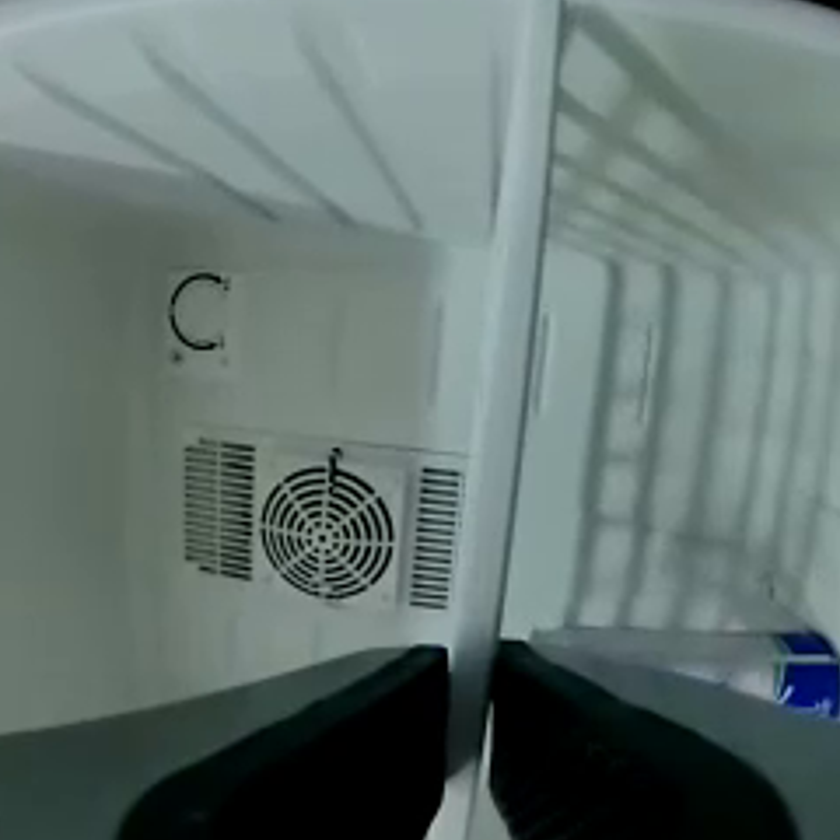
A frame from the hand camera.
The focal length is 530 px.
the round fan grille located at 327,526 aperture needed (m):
0.080
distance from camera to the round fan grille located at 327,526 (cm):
29.4
